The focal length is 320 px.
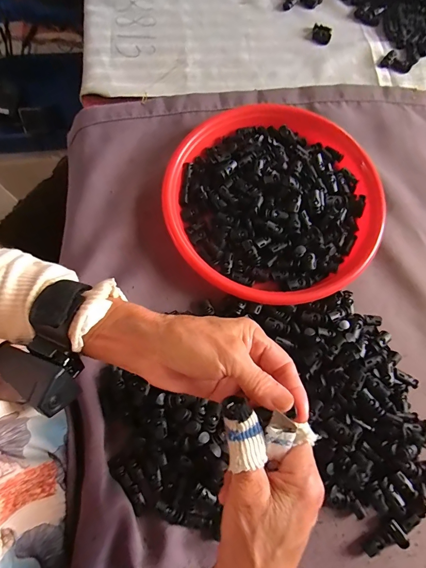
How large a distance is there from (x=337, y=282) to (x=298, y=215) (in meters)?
0.088

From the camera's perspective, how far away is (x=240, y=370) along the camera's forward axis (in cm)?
21.5

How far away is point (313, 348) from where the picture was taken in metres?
0.328

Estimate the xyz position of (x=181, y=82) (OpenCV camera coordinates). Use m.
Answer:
(-0.045, -0.286, 0.453)

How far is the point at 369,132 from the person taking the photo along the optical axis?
433mm

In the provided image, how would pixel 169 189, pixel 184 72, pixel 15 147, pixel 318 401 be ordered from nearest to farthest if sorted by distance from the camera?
pixel 318 401, pixel 169 189, pixel 184 72, pixel 15 147

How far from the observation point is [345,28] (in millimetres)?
493

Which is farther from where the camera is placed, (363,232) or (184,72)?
(184,72)

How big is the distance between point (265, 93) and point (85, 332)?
15.97 inches

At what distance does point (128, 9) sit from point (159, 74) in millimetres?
134

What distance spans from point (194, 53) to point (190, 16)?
0.072 m

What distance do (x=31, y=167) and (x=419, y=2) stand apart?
82.1 cm

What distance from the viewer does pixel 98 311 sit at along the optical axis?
23.7 cm

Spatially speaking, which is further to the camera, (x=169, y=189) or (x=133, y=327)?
(x=169, y=189)

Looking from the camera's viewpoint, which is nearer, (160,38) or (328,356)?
(328,356)

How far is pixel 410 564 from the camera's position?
306mm

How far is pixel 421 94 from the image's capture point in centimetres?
45.2

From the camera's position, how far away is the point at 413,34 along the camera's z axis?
1.580ft

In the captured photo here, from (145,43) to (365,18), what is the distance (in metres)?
0.343

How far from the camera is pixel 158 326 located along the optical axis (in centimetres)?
22.6

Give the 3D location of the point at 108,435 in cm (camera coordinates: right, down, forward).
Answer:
(-10.5, 15.2, 32.0)

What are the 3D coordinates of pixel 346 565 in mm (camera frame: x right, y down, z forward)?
(127, 268, 304)

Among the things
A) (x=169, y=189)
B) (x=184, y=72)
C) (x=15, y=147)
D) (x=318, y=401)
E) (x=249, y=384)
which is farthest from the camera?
(x=15, y=147)
